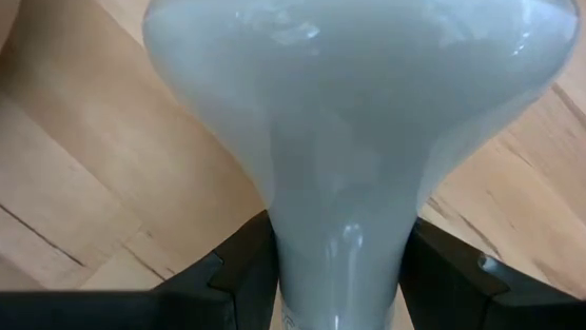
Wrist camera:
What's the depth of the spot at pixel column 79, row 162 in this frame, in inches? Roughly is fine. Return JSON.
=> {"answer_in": 5}
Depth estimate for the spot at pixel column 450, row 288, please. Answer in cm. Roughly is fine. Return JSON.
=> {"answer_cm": 7}
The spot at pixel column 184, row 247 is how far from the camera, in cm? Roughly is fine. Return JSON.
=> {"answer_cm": 12}
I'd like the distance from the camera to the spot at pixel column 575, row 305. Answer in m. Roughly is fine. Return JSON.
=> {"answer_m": 0.04}
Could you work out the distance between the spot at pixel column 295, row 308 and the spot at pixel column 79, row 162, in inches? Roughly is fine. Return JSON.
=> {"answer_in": 3}
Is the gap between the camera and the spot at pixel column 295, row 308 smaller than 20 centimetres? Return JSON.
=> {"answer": true}
